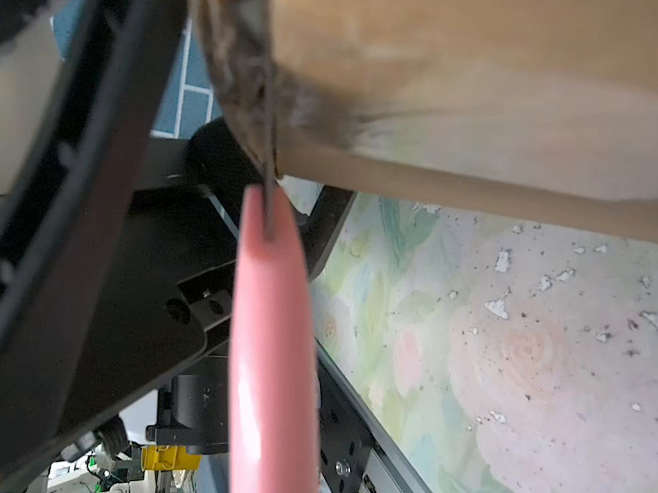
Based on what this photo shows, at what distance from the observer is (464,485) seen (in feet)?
0.923

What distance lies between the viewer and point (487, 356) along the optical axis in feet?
0.904

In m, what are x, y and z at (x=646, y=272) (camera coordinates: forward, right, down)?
(0.209, 0.127, 0.010)

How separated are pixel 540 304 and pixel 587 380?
3.9 centimetres

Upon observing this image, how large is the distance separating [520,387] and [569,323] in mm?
42

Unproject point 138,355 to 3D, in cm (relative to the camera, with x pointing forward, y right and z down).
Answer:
(9.5, -4.2, 2.3)

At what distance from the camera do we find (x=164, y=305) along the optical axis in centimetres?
11.0

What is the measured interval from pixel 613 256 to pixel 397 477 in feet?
0.662

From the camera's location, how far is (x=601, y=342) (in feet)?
0.727

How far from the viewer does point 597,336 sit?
0.223 metres

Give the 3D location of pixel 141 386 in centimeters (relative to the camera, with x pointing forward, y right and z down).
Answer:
(9.1, -4.0, 2.8)

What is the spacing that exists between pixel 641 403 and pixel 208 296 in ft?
0.597

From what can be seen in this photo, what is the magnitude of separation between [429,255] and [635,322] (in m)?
0.133

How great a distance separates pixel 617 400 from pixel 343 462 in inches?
8.66

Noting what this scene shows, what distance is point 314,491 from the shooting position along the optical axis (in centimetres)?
6.6

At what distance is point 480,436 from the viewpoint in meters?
0.273

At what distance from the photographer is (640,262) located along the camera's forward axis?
21.1 cm

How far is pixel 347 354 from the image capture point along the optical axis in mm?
410
